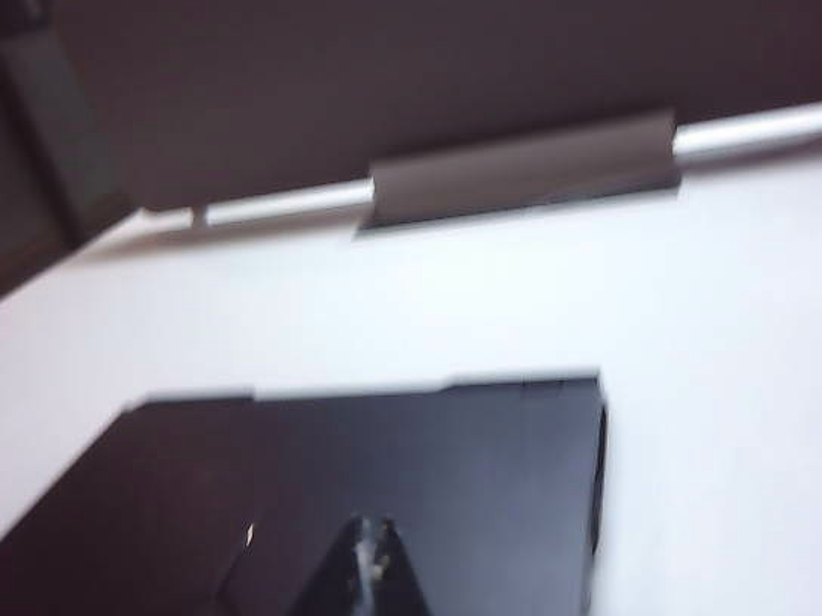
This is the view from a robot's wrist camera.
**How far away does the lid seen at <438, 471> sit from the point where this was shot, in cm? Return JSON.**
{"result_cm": 39}

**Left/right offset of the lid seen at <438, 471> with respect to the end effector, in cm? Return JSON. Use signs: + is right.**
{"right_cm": 1}

